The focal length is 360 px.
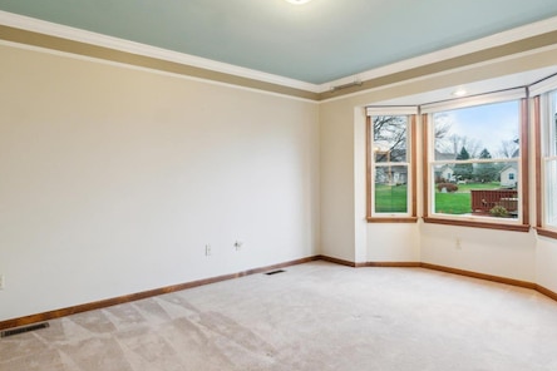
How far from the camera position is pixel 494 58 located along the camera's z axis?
3.63 m

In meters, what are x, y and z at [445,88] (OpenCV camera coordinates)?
(1.95, -1.13, 4.10)

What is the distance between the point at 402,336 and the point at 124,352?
211 cm

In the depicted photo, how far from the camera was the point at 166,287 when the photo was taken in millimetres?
4034

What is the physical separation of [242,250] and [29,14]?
324 centimetres

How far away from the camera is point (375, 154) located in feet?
16.9

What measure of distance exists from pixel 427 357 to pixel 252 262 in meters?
2.67

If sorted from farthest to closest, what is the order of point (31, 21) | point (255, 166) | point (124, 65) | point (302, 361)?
point (255, 166)
point (124, 65)
point (31, 21)
point (302, 361)

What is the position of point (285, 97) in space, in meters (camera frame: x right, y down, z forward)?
(0.11, -1.27, 5.16)

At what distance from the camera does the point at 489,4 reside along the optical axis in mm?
2884

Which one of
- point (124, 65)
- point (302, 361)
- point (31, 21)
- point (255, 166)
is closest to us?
point (302, 361)

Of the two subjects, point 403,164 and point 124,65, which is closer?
point 124,65

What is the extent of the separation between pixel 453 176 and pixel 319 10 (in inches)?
117

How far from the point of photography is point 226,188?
455 centimetres

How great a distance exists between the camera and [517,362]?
7.96ft

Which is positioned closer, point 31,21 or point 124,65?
point 31,21

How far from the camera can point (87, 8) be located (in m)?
2.98

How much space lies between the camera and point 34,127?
10.7 ft

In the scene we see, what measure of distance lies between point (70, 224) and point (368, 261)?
366cm

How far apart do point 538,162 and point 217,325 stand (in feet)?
12.5

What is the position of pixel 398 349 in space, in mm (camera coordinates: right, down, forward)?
(890, 1211, 2659)

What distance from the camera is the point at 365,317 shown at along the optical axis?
10.7 ft

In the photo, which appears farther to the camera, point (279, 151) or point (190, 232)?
point (279, 151)
